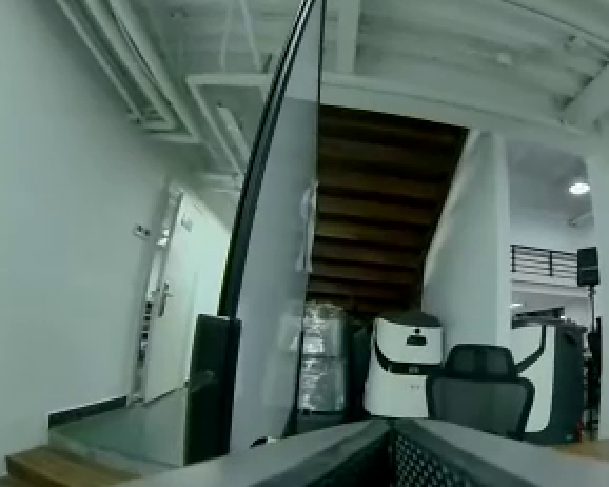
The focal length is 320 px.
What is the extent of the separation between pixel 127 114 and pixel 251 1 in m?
1.37

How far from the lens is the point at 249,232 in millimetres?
307

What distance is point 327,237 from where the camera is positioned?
3.07 m

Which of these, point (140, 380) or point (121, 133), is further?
point (140, 380)

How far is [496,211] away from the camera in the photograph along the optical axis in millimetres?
1792

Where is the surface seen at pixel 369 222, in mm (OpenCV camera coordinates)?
(617, -205, 2985)

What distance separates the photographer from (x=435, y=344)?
2.24 meters

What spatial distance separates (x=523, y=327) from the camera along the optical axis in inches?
71.59

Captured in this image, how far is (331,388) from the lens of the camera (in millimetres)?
2290

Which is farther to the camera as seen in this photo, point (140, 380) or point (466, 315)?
point (140, 380)

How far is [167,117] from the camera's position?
2.36 metres

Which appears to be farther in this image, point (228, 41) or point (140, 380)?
point (140, 380)

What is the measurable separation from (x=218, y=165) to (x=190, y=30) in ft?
5.38

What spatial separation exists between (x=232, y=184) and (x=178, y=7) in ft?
6.98

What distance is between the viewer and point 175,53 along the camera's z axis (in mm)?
2066

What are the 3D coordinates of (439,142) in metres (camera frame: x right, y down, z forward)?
(1.027, -0.808, 2.269)

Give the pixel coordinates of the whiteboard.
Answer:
(270, 186)

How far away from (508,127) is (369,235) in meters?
1.54
